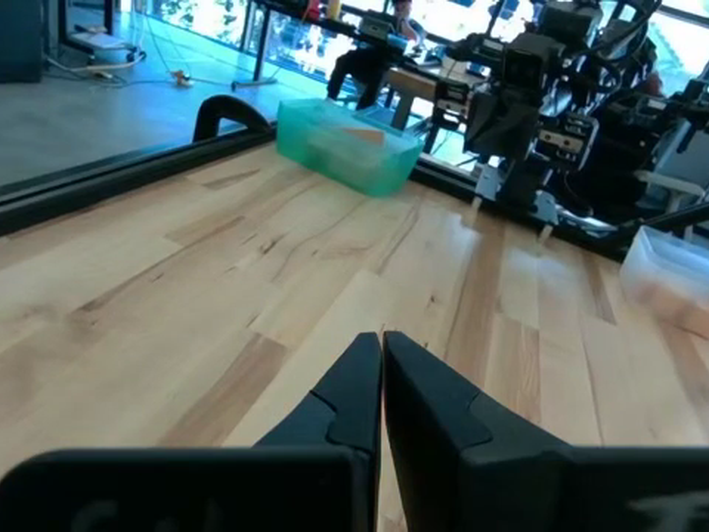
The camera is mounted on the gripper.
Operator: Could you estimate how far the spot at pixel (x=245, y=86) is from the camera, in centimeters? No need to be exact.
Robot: Its depth is about 438 centimeters.
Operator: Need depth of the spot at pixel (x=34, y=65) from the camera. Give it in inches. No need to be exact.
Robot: Its depth is about 119 inches.
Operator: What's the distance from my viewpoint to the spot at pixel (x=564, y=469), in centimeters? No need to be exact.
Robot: Roughly 4 centimeters from the viewpoint.
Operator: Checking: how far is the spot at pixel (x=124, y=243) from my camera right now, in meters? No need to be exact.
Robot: Looks like 0.37 meters.
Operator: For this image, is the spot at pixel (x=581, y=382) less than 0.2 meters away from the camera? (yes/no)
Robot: No.
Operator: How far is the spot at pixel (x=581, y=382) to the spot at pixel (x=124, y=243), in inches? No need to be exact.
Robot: Roughly 15 inches in a straight line.
